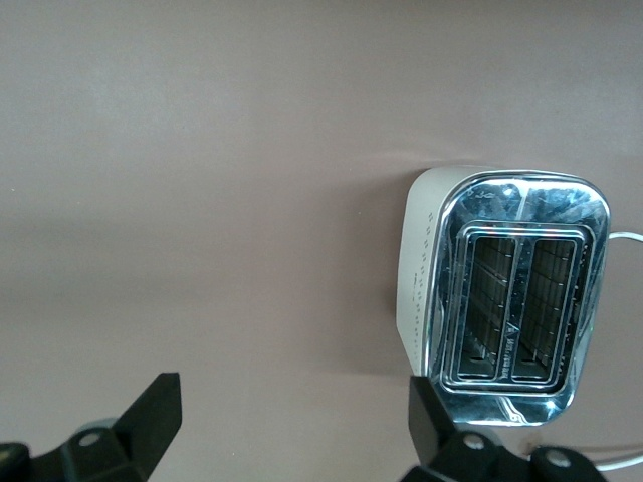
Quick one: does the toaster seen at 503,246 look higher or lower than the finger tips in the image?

Higher.

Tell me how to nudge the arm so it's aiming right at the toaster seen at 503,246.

Right by 17.9 centimetres, then up by 3.3 centimetres.

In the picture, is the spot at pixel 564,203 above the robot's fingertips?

Yes.

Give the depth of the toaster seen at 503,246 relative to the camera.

35.9 centimetres.

